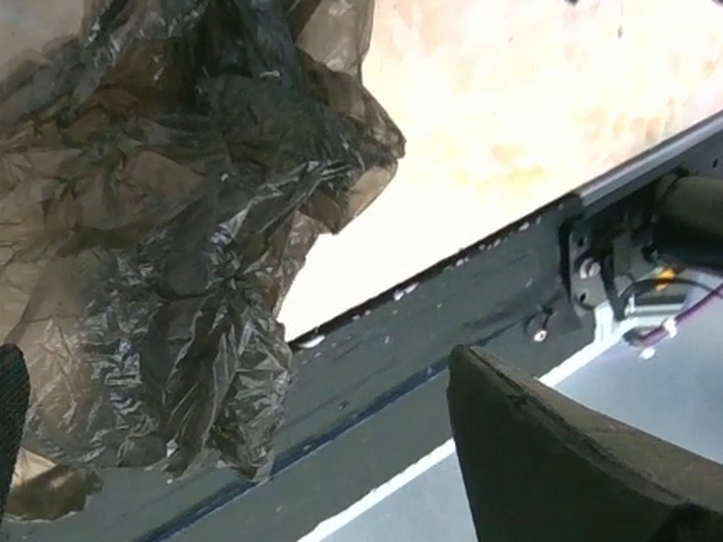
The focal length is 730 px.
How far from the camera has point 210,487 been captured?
1.196ft

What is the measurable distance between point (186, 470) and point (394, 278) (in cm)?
23.6

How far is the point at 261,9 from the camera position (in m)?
0.23

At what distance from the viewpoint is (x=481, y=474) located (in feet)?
0.44

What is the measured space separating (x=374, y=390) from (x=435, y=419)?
5.6 cm

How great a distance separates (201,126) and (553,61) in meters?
0.28

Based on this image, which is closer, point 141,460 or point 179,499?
point 141,460

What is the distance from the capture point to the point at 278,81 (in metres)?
0.22

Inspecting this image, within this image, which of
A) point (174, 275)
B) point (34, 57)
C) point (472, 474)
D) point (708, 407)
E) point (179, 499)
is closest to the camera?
point (472, 474)

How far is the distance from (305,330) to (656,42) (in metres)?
0.30

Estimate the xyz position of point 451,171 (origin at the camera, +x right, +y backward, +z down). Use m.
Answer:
(0.047, -0.408, -0.054)

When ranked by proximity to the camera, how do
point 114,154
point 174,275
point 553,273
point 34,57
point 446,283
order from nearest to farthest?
1. point 174,275
2. point 114,154
3. point 34,57
4. point 446,283
5. point 553,273

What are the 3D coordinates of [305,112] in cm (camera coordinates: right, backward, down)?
(-1.6, -20.0, -4.4)

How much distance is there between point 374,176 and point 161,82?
78 millimetres

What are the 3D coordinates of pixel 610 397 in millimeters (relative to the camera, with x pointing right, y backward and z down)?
(181, -574, 94)

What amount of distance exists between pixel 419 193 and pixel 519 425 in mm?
289

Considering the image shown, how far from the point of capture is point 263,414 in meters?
0.20

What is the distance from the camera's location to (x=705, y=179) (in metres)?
0.51

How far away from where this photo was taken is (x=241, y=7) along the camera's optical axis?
0.23m

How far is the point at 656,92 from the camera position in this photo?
504mm

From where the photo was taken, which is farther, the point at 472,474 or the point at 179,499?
the point at 179,499

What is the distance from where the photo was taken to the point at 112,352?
0.17 metres

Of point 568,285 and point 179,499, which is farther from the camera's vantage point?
point 568,285
